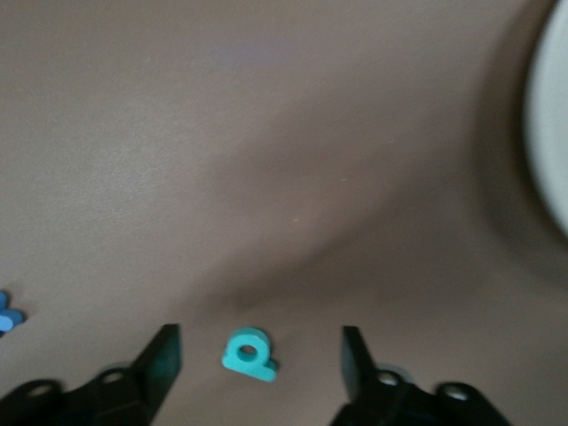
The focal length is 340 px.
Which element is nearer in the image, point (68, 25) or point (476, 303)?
point (68, 25)

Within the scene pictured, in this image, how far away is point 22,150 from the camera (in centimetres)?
18.0

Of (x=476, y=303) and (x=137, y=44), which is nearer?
(x=137, y=44)

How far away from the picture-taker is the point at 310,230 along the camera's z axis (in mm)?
193

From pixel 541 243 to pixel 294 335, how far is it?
0.155 meters

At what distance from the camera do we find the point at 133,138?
0.181 metres

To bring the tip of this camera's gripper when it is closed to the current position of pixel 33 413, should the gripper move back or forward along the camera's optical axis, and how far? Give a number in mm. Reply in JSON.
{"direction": "back", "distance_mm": 70}

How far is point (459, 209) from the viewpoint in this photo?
0.193m

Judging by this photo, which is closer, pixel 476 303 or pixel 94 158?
pixel 94 158

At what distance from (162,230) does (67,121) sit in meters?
0.075

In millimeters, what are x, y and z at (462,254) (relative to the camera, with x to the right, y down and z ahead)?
(103, 23, 198)

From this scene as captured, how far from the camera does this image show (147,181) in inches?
7.27

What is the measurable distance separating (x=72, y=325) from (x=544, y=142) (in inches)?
10.69

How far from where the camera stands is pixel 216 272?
195 mm

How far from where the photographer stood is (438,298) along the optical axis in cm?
20.3

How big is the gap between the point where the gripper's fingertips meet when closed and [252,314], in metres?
0.037

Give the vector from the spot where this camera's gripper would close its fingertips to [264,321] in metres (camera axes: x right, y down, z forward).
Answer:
(-0.002, 0.003, 0.037)

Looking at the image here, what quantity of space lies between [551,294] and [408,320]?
88mm

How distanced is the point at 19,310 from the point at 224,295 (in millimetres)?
117

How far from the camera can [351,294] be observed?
0.200m

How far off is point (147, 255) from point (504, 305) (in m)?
0.212

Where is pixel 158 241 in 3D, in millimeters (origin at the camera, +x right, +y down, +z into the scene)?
(-71, 15, 190)

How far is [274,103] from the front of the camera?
18.1 cm

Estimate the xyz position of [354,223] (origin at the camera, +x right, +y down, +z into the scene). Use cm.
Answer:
(3.8, 0.5, 19.3)

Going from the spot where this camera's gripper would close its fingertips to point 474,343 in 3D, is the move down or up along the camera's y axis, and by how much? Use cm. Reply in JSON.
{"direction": "down", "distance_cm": 1.9}
